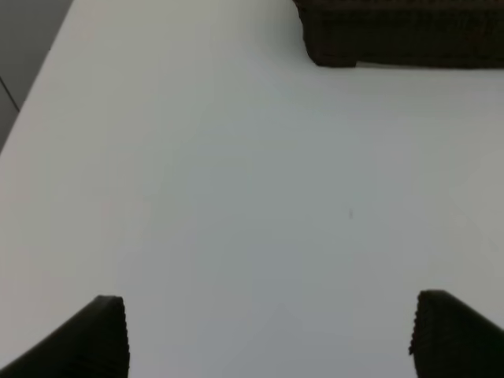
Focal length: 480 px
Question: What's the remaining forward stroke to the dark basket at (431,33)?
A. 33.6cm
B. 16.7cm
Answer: A

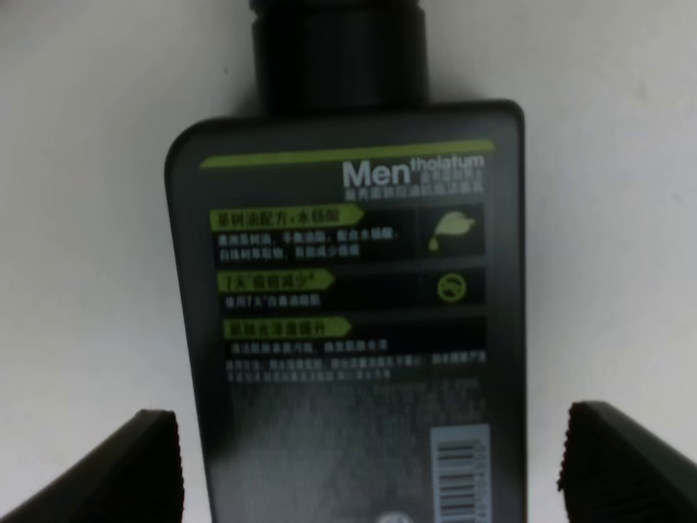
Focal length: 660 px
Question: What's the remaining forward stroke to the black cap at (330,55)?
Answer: 1.3cm

